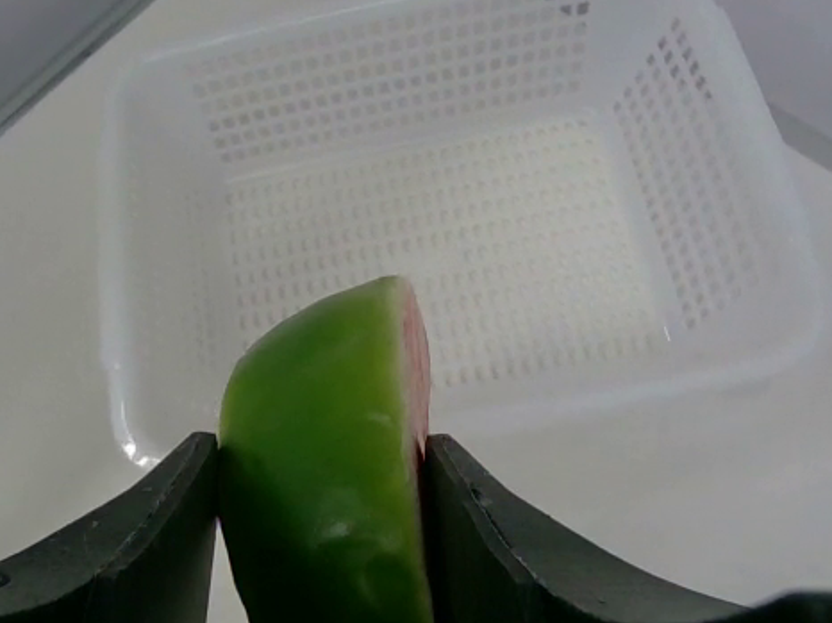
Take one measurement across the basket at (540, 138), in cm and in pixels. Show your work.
Real span ≈ 35.1 cm
Edges: (102, 277), (780, 142)
Apparent span = √((780 - 102)² + (277 - 142)²) = 691 px
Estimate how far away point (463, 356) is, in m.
0.428
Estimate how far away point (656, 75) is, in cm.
41.3
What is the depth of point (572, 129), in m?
0.466
